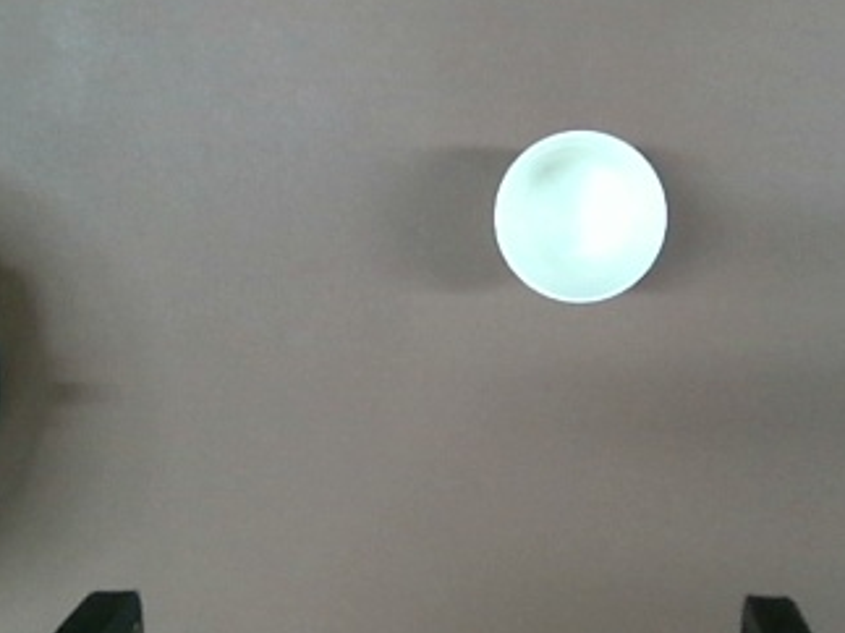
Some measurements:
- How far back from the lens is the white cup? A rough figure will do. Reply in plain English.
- 47 centimeters.
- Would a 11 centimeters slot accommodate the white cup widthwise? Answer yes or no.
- Yes
